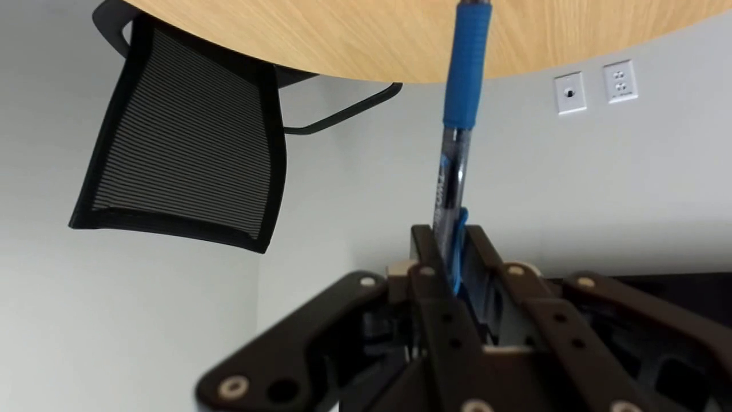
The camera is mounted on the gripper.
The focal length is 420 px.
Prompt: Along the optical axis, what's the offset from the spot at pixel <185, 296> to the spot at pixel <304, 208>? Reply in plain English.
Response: Along the optical axis, the spot at pixel <304, 208> lies beyond the spot at pixel <185, 296> by 0.33 m.

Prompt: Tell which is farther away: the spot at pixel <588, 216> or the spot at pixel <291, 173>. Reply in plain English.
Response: In this photo, of the spot at pixel <588, 216> and the spot at pixel <291, 173>, the more distant one is the spot at pixel <291, 173>.

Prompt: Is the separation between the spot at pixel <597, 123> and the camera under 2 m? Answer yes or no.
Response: yes

